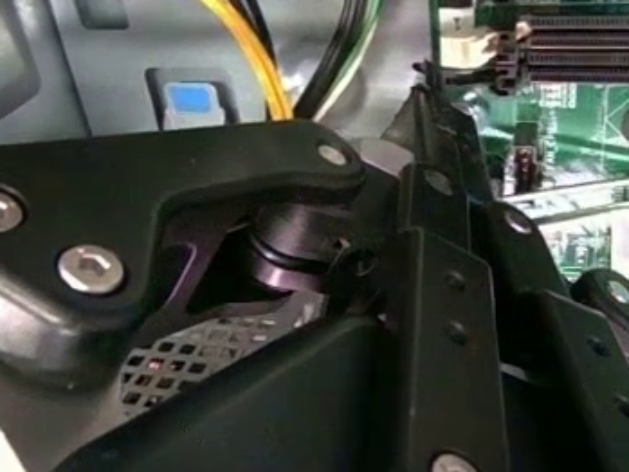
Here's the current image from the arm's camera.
> Which one's further back, pixel <501, 195> or pixel <440, 463>?
Of the pair pixel <501, 195> and pixel <440, 463>, the one farther out is pixel <501, 195>.
> When you look at this picture and think about how far things are from the camera, which would you say is nearer, pixel <343, 269> or pixel <438, 438>?
Comparing pixel <343, 269> and pixel <438, 438>, the smaller distance from the camera belongs to pixel <438, 438>.
> please estimate depth for pixel <264, 0>
The z-distance from the camera to pixel <264, 0> is 17.8 cm.
> What's the length of the vector from pixel <116, 393> to pixel <343, 269>?
The distance of pixel <116, 393> from pixel <343, 269> is about 4.7 cm.
> the depth at pixel <557, 373>?
From the lens, pixel <557, 373> is about 9.0 cm away.
> Give me the range from the camera to pixel <116, 393>.
The distance between the lens and pixel <116, 393> is 7.9 cm.
> Work out how far pixel <264, 0> is from pixel <557, 373>.
The estimated distance from pixel <557, 373> to pixel <264, 0> is 12.5 cm.
> Distance, pixel <501, 195> to pixel <438, 438>?
The estimated distance from pixel <438, 438> to pixel <501, 195> is 11.3 cm.
